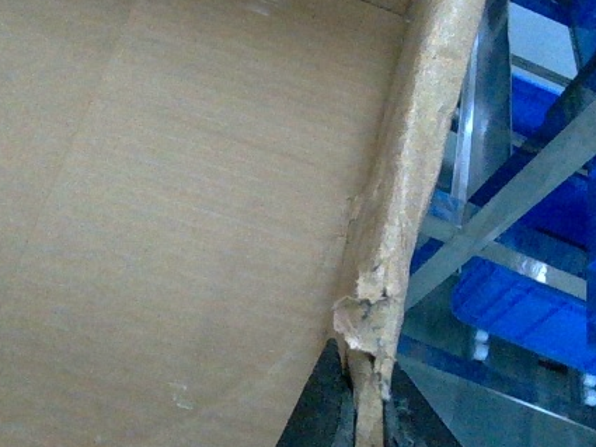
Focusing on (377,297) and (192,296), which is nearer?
(377,297)

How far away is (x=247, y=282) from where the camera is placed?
0.265 meters

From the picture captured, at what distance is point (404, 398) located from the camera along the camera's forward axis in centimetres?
7.9

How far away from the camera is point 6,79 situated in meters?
0.283

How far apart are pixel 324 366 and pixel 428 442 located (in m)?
0.019

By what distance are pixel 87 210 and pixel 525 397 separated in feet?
3.086

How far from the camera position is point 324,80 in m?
0.303

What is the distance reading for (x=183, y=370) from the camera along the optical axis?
0.817ft

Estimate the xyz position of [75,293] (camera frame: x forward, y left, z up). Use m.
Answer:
(0.253, 0.101, -0.032)

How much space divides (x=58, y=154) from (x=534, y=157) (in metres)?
0.400

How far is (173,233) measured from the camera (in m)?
0.268

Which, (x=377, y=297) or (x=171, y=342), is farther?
(x=171, y=342)

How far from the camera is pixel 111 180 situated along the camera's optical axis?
272 millimetres

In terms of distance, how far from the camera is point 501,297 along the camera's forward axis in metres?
0.939

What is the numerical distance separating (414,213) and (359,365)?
2.8 cm

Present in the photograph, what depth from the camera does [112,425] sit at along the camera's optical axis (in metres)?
0.239

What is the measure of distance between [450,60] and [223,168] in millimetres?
180

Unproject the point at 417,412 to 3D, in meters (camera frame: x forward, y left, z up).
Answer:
(0.077, -0.016, -0.026)

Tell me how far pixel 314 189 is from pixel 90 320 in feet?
0.402

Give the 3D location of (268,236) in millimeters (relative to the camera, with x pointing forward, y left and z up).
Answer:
(273, 15, -6)

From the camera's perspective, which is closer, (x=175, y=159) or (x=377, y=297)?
(x=377, y=297)
